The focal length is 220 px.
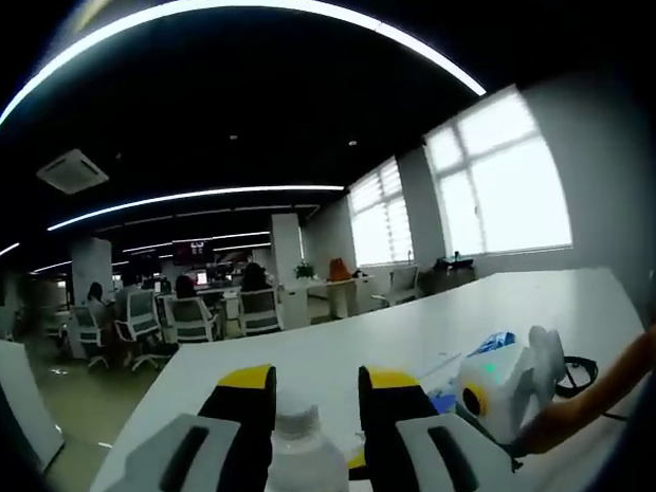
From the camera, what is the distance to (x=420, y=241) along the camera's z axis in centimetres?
304.7

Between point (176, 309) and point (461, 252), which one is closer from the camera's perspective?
point (176, 309)

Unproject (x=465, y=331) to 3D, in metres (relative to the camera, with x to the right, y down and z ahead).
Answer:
(0.416, 0.249, 0.548)

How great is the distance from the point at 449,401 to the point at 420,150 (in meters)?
3.338

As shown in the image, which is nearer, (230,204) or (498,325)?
(498,325)

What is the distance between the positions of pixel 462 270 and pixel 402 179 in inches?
70.98

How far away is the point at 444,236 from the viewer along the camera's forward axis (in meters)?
2.645

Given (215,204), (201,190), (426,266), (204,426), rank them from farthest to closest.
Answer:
(215,204) > (201,190) > (426,266) > (204,426)

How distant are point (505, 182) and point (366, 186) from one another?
9.142 feet

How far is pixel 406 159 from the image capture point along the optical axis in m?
3.187

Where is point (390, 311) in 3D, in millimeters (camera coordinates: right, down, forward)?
(296, 304, 992)

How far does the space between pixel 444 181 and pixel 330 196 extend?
3009 millimetres

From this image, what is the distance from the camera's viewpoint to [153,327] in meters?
1.958

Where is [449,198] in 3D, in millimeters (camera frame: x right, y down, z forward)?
(1586, -648, 2599)

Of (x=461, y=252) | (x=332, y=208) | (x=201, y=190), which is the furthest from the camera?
(x=332, y=208)

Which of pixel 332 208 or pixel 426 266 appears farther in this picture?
pixel 332 208

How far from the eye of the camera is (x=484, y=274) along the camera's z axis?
2.090 meters

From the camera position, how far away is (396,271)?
97.03 inches

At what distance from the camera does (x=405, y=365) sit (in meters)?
0.440

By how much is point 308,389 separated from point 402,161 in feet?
11.660

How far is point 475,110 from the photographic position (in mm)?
1942

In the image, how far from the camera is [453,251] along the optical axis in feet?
8.523

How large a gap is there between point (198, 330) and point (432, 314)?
2262mm
